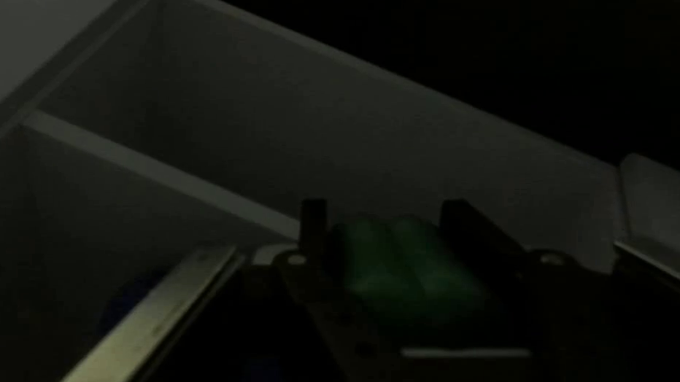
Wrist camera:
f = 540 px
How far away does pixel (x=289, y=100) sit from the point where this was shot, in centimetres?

29.0

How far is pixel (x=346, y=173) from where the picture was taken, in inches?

12.2

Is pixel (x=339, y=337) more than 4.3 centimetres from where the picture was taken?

yes

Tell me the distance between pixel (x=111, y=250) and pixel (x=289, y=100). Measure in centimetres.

12.1

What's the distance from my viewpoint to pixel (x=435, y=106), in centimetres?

27.3

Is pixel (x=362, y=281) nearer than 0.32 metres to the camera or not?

yes

